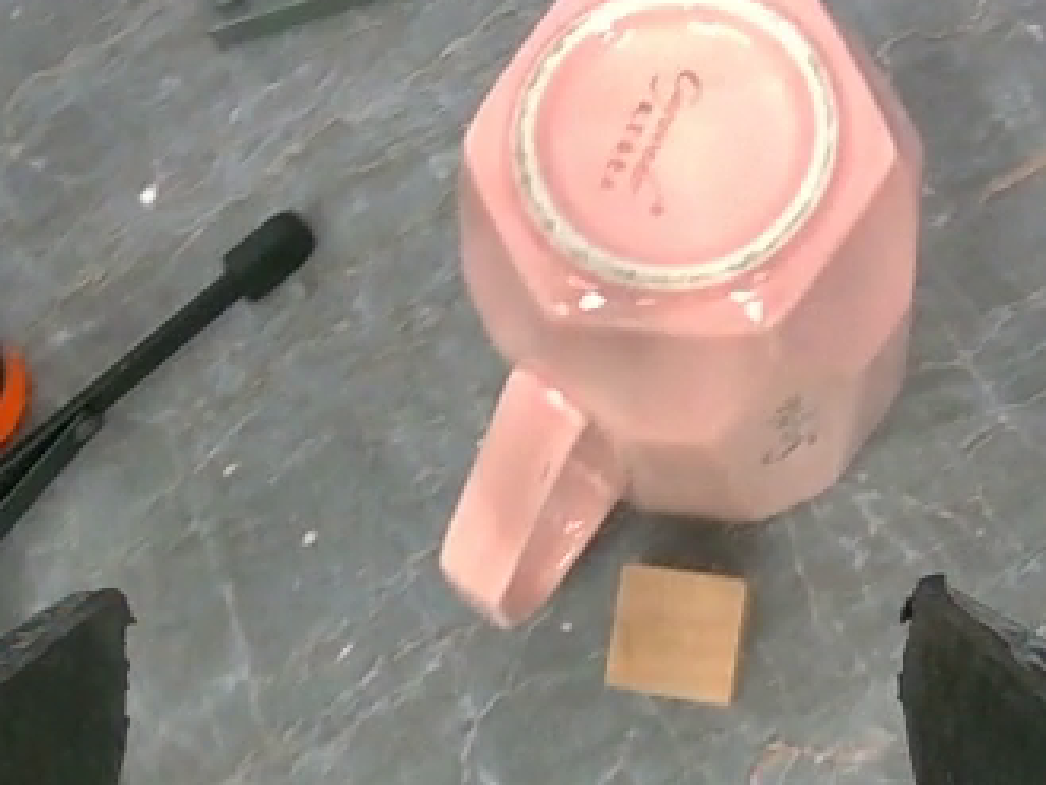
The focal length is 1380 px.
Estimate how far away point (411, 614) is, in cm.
30.8
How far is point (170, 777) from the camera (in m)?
0.312
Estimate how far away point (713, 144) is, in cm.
19.6
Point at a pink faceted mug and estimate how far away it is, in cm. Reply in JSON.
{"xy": [688, 173], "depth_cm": 19.6}
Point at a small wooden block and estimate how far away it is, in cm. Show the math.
Location: (678, 627)
Opposite edges: (616, 624), (742, 644)
Size in pixels = √((742 - 616)² + (644 - 624)²) = 128 px
Real size ≈ 2.5 cm
Depth = focal length · real size / size in pixels = 1380 · 2.5 / 128 = 27.0 cm
